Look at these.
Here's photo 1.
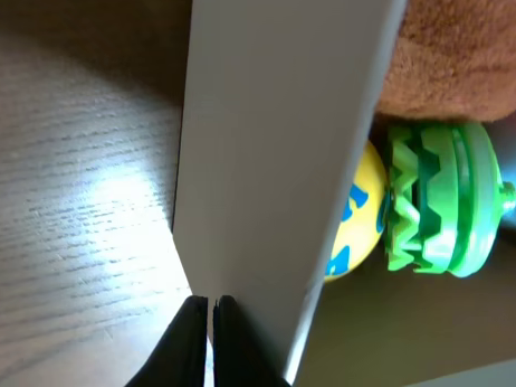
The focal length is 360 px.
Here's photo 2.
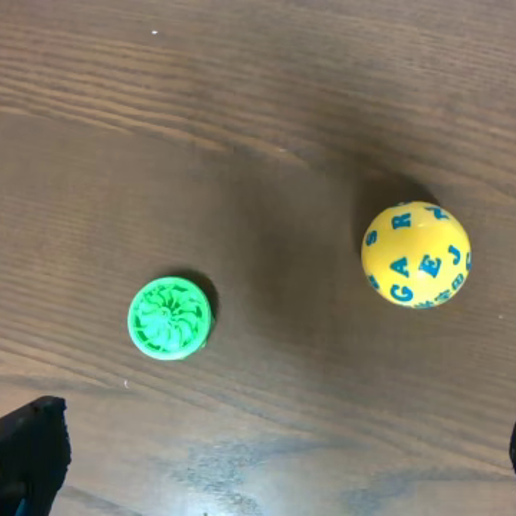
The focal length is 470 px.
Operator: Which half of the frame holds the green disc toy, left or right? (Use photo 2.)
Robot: Left
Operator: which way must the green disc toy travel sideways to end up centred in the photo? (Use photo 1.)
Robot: Left
